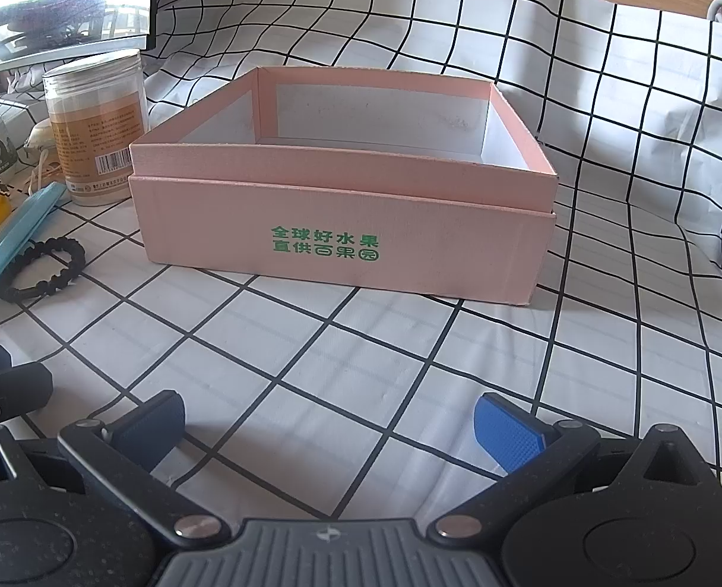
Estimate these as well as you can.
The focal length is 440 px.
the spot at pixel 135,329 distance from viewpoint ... 7.0 inches
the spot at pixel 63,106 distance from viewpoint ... 8.8 inches
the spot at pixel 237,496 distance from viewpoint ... 4.9 inches
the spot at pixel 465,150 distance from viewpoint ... 13.5 inches
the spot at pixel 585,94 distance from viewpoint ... 12.0 inches
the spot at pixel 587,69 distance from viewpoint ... 11.7 inches
